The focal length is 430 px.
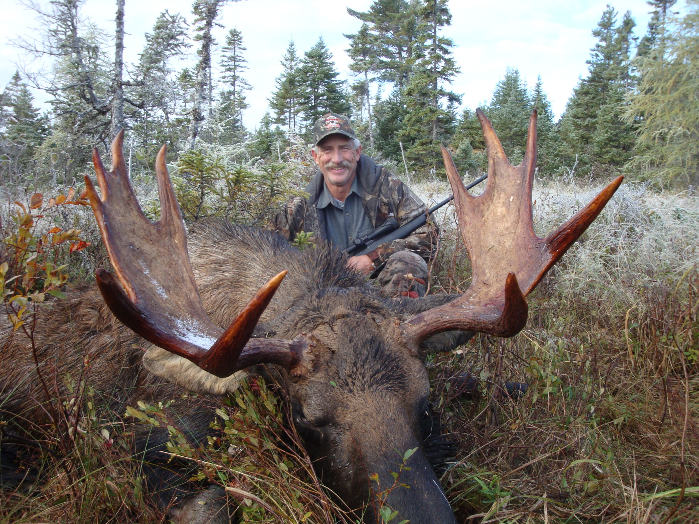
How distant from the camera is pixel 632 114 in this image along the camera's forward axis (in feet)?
64.1

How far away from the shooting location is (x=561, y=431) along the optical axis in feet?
8.39

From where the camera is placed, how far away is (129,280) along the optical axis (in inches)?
77.9

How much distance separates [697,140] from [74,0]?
24.8 metres

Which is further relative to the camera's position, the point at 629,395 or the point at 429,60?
the point at 429,60

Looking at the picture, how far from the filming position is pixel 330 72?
38.3 meters

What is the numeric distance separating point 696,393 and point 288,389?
2.88 meters

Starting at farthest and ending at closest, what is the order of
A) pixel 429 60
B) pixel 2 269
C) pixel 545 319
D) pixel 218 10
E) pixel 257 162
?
pixel 429 60, pixel 218 10, pixel 257 162, pixel 545 319, pixel 2 269

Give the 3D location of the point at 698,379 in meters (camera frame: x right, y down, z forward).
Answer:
(2.63, 0.89, 3.20)

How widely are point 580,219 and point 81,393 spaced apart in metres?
2.86

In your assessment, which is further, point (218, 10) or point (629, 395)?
point (218, 10)

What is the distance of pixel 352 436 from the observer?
74.6 inches

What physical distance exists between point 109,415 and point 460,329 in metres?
2.28

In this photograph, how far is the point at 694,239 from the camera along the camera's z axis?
5.69 meters

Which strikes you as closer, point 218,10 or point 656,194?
point 656,194

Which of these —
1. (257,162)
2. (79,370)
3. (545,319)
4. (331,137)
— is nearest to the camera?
(79,370)

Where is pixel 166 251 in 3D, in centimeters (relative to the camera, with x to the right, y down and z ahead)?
(-99, -6, 230)

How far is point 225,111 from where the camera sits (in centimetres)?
3034

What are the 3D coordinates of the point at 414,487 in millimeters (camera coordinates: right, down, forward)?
(268, 928, 1750)

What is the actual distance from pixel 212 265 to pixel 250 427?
1447mm

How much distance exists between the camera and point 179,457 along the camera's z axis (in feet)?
8.21

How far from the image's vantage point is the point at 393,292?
4379 mm

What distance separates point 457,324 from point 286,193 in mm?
3544
